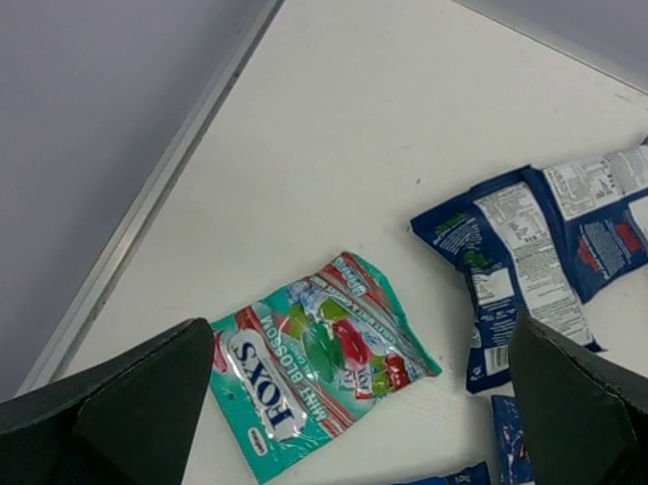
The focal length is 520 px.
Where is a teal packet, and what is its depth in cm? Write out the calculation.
Pixel: (316, 364)
Edges: (222, 413), (401, 306)
Size in the image = √((401 − 222)² + (413 − 306)²) = 209 px
Physical size ≈ 17.2 cm
Distance from the camera = focal length × physical size / size in the image = 520 × 17.2 / 209 = 42.8 cm
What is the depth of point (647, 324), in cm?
51.0
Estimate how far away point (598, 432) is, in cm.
8.6
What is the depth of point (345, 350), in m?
0.425
